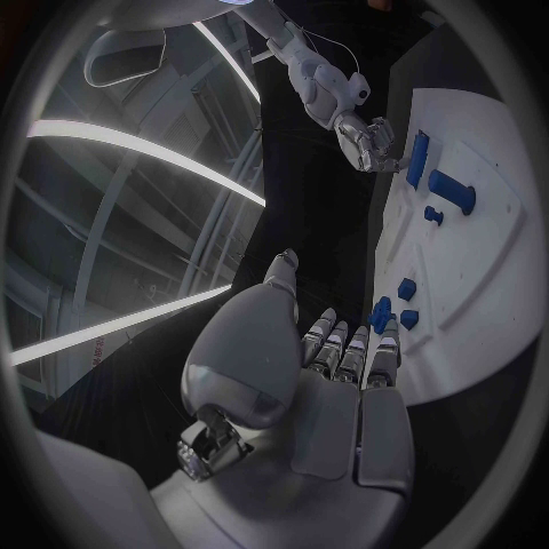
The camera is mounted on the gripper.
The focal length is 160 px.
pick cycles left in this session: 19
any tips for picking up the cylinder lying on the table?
Grip it around the middle with the fingers across its length so it doesn't roll away.
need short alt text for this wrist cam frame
Robot hands reaching toward objects on a table
Depth reading at the spot at column 407, row 289? Answer in a sentence.
I'd say 0.15m.
Check if the spot at column 137, row 240 is closer to camera than the spot at column 188, row 135. Return a boolean.
True
Range to the spot at column 206, row 137? Tell me briefly.
Roughly 2.27m from the viewpoint.
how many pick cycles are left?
There are 19 pick cycles left in this session.
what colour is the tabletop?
The tabletop is white.
